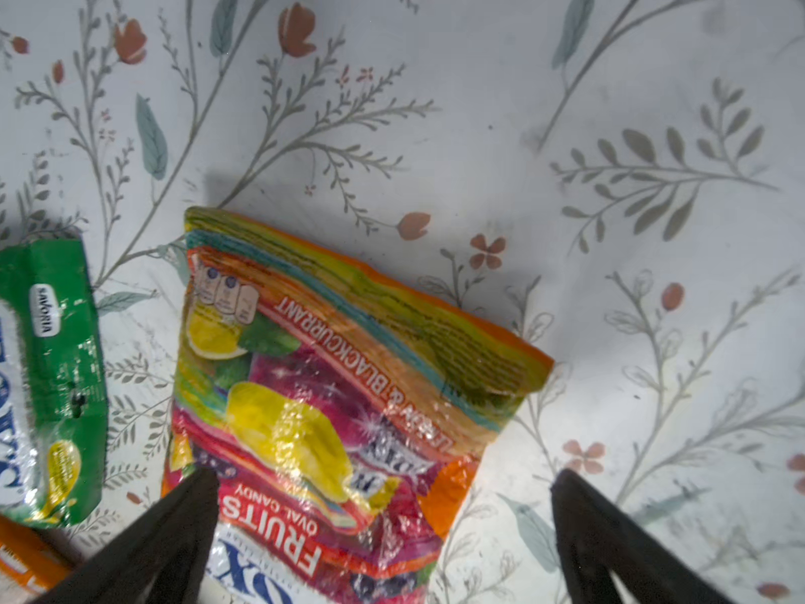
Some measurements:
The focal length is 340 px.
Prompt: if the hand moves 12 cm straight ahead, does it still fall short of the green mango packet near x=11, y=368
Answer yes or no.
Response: No.

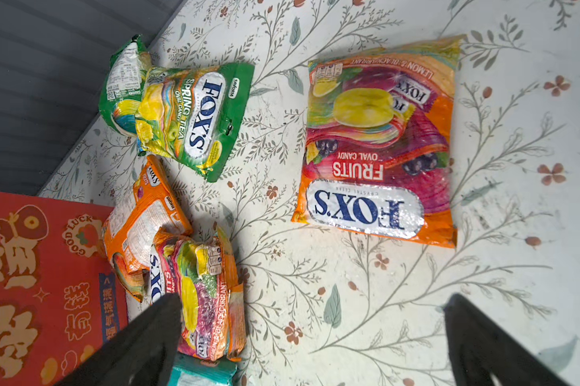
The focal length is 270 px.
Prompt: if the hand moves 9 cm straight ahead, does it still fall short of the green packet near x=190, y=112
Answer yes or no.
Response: Yes.

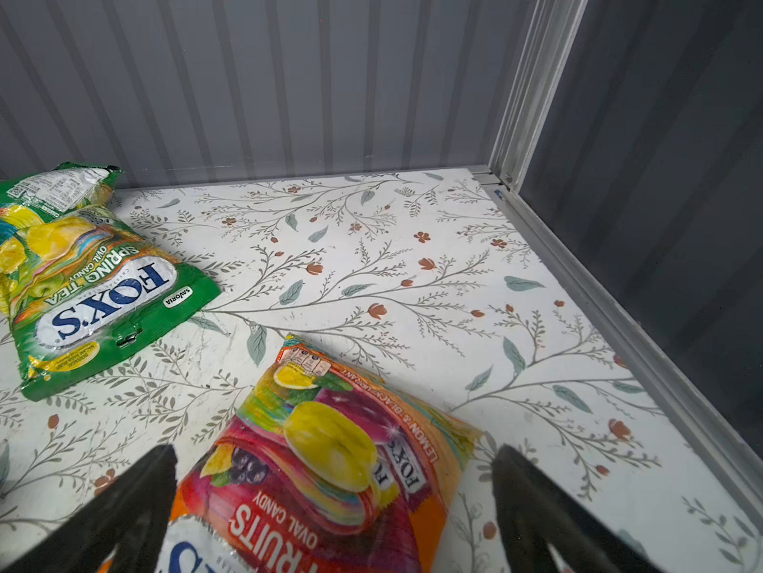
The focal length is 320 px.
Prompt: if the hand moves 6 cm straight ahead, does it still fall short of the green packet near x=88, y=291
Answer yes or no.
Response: Yes.

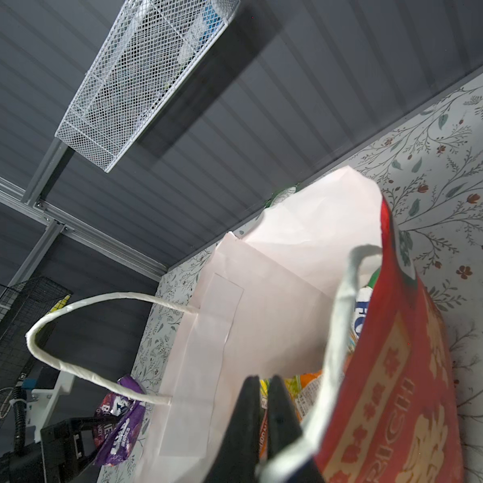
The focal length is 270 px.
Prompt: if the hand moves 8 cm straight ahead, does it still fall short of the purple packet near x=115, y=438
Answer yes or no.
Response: Yes.

